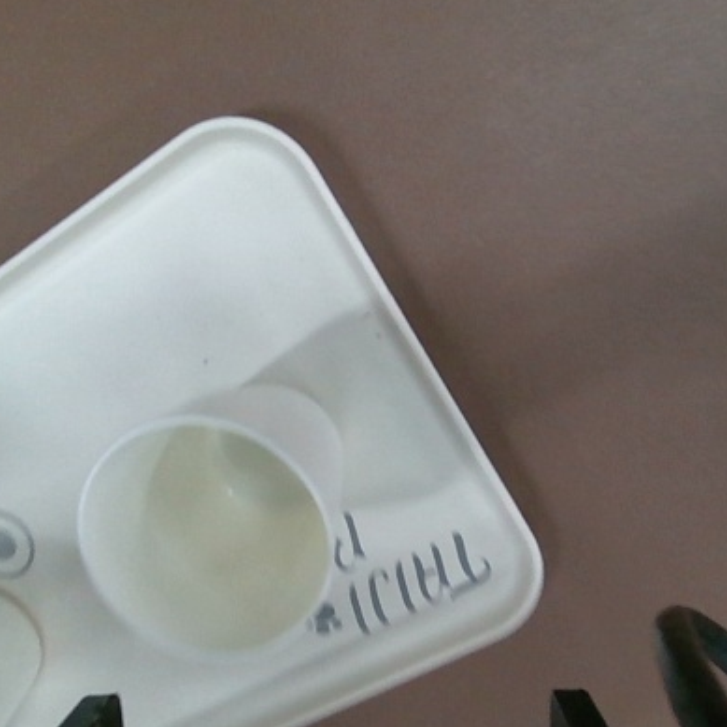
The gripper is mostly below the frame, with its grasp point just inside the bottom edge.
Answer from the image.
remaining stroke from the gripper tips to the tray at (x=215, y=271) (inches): 4.7
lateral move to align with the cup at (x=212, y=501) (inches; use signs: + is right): -2.3
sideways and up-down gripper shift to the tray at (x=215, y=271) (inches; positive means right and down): (-2.0, -4.3)
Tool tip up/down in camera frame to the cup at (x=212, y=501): up
